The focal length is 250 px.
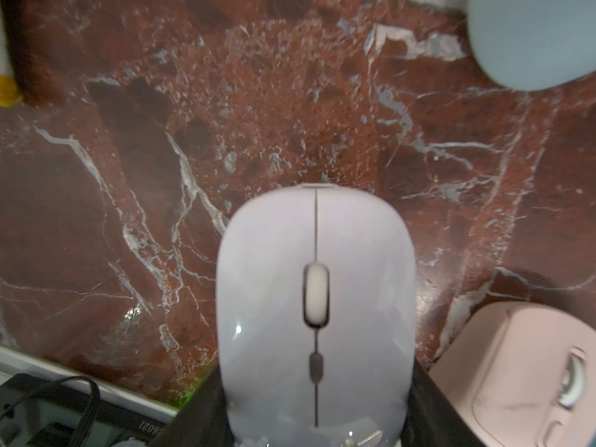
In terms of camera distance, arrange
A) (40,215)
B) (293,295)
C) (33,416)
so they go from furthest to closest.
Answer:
(33,416) → (40,215) → (293,295)

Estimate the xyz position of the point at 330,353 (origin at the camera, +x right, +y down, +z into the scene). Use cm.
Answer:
(0.9, 3.1, 6.5)

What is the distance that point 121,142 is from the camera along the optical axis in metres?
0.121

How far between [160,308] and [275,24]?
13.9cm

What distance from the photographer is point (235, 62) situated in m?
0.104

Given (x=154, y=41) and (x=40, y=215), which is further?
(x=40, y=215)

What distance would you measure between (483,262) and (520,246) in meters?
0.017

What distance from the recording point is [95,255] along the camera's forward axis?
5.48 inches

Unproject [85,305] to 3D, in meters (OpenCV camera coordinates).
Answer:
(-0.116, 0.042, 0.149)

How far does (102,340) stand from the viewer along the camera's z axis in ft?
0.505

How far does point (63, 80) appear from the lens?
0.386ft

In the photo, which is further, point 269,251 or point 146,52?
point 146,52

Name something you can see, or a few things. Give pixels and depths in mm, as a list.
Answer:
- pale lilac wireless mouse (317, 309): 63 mm
- light-blue mouse (562, 38): 65 mm
- pink mouse (523, 367): 91 mm
- marble tabletop (117, 193): 128 mm

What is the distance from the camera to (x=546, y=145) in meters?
0.093

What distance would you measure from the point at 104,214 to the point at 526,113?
0.193 meters

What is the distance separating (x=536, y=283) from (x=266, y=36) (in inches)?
6.10

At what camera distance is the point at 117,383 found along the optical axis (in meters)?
0.162

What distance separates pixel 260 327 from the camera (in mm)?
66
